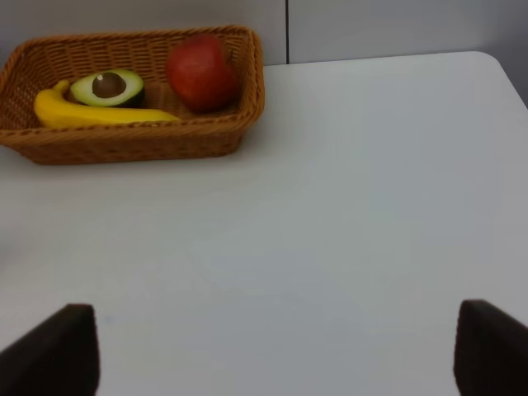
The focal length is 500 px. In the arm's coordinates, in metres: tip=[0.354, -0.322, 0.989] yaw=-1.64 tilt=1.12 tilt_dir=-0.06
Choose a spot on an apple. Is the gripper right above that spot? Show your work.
Apple: at (202, 73)
Going straight down, the gripper lands: below the image
Gap right in the image ≈ -0.073 m
Gap up in the image ≈ 0.399 m
Image right, in the arm's axes = (cos(yaw), sin(yaw)) = (cos(-1.64), sin(-1.64)) = (-0.069, -0.998)
Image up, in the arm's axes = (-sin(yaw), cos(yaw)) = (0.998, -0.069)
Move = gap right * image right + gap up * image up = -0.073 * (-0.069, -0.998) + 0.399 * (0.998, -0.069) = (0.403, 0.045) m
Goal = tip + move = (0.354, -0.322) + (0.403, 0.045) = (0.757, -0.277) m
Length of the move = sqrt(0.403^2 + 0.045^2) = 0.406 m
Lined up (within 0.02 m)? 0.406 >= 0.02, so no
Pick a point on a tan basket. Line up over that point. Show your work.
Tan basket: at (124, 144)
Going straight down, the gripper lands: below the image
Gap right in the image ≈ -0.150 m
Gap up in the image ≈ 0.324 m
Image right, in the arm's axes = (cos(yaw), sin(yaw)) = (cos(-1.64), sin(-1.64)) = (-0.069, -0.998)
Image up, in the arm's axes = (-sin(yaw), cos(yaw)) = (0.998, -0.069)
Move = gap right * image right + gap up * image up = -0.150 * (-0.069, -0.998) + 0.324 * (0.998, -0.069) = (0.334, 0.127) m
Goal = tip + move = (0.354, -0.322) + (0.334, 0.127) = (0.688, -0.195) m
Length of the move = sqrt(0.334^2 + 0.127^2) = 0.357 m
Lined up already (within 0.02 m)? 0.357 >= 0.02, so no
